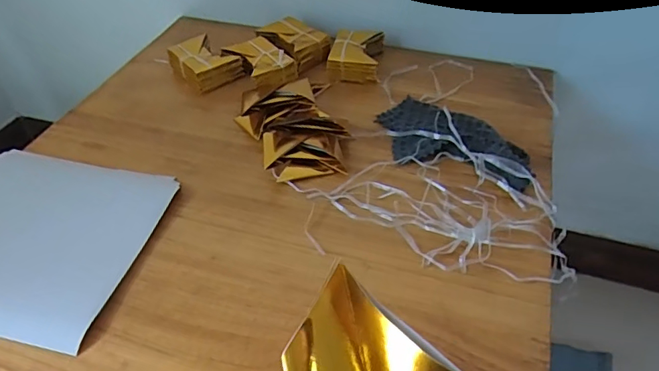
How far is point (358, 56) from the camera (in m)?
0.755
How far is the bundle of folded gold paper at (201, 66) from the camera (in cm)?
75.2
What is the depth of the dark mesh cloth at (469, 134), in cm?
62.4
